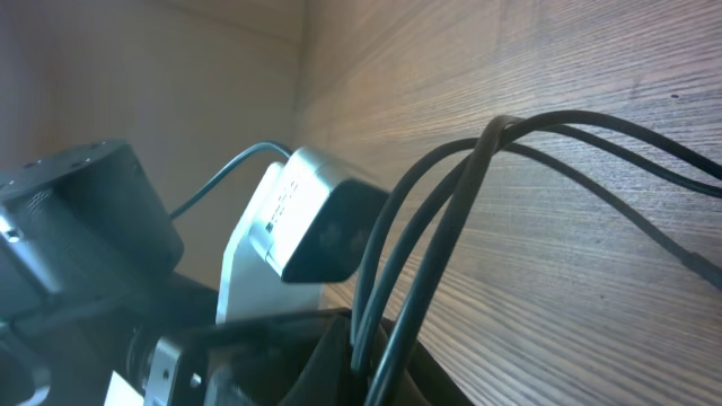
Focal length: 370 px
- I'd like to know how much farther pixel column 373, row 82 is than pixel column 675, row 91 from where the camera is.
- 11.8 inches
- camera to pixel column 617, row 258 distance pls
- 7.6 inches
- State how much farther from the camera pixel column 211, row 51 is than pixel column 425, row 130.
- 15.4 inches
- Next, the distance between pixel column 617, row 258 and pixel column 373, row 82.
- 14.0 inches
